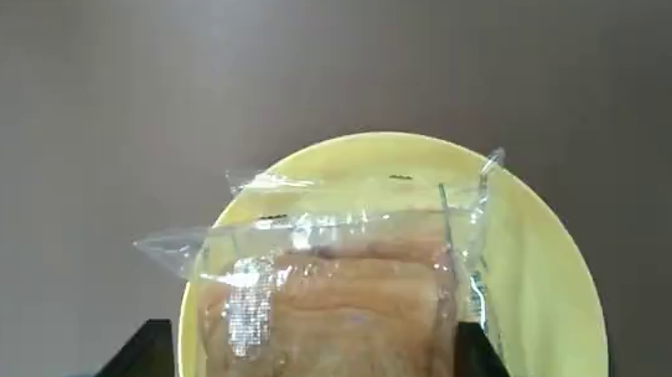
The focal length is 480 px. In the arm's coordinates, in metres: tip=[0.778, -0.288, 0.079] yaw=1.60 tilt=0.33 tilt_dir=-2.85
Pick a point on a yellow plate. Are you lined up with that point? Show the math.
Yellow plate: pixel (542, 292)
Going straight down, the gripper lands at: (316, 327)
Gap right in the picture ≈ 0.091 m
Gap up in the picture ≈ 0.007 m
Picture right, in the arm's axes = (cos(yaw), sin(yaw)) = (cos(1.60), sin(1.60)) = (-0.029, 1.000)
Picture up, in the arm's axes = (-sin(yaw), cos(yaw)) = (-1.000, -0.029)
Move = gap right × picture right + gap up × picture up = 0.091 × (-0.029, 1.000) + 0.007 × (-1.000, -0.029) = (-0.010, 0.091) m
New position = tip + move = (0.778, -0.288) + (-0.010, 0.091) = (0.768, -0.197) m
Distance to move = √((-0.010)² + 0.091²) = 0.092 m
Lined up (within 0.02 m)? 0.092 ≥ 0.02, so no
